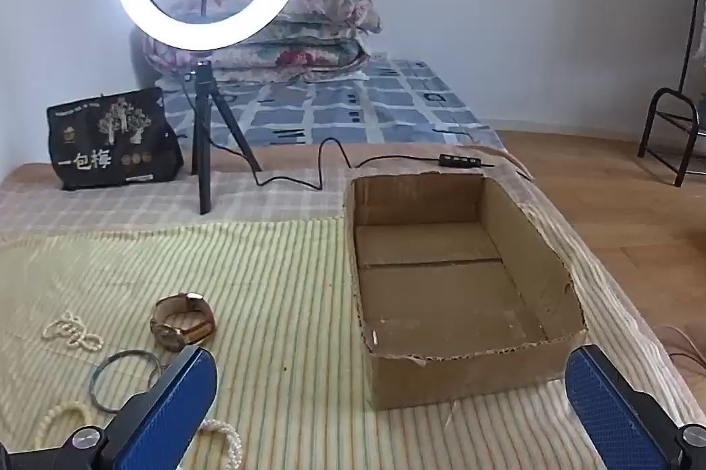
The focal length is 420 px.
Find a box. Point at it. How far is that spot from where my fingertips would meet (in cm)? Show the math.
Where the fingertips would meet: pixel (394, 342), depth ≈ 12.9 cm
Box: pixel (468, 304), depth ≈ 37.5 cm
Ahead = object depth − fingertip depth = 37.5 − 12.9 = 24.6 cm
Right of the fingertips ≈ 7.0 cm
Down from the fingertips ≈ 3.4 cm
Straight-line distance = √(ahead² + right² + down²) = √(24.6² + 7.0² + 3.4²) = 25.8 cm
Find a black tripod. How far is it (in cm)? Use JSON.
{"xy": [205, 84], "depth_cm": 49.8}
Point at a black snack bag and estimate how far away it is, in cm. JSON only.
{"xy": [107, 139], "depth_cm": 53.6}
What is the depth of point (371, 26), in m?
1.162
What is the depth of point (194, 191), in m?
0.562
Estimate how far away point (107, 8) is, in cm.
84.7
